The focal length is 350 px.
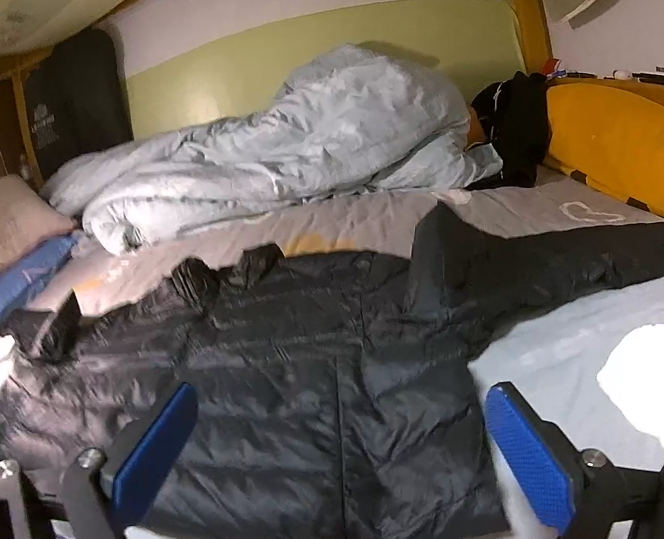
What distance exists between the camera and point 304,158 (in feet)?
2.50

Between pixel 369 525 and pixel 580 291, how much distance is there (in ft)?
1.00

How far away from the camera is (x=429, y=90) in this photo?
2.265 feet

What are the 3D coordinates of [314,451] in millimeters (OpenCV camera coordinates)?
(-11, 107, 187)

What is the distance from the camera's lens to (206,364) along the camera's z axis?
1.090ft

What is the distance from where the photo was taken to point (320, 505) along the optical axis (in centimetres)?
15.8

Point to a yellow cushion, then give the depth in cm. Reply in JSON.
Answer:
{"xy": [623, 139], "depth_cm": 46.1}

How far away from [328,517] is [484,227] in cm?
48.4

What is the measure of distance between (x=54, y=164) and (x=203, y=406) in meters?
1.42

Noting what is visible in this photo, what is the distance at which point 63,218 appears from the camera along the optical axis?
0.91 meters

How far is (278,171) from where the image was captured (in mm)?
768

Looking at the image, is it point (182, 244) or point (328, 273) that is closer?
point (328, 273)

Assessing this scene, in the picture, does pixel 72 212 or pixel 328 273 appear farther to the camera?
pixel 72 212

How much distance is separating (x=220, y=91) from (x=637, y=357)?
4.105ft

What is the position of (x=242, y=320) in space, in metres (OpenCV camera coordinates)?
(-0.104, 0.058, 0.394)

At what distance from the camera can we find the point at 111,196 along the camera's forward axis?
81.1cm

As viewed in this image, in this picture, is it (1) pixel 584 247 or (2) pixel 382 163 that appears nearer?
(1) pixel 584 247

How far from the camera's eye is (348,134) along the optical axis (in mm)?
718
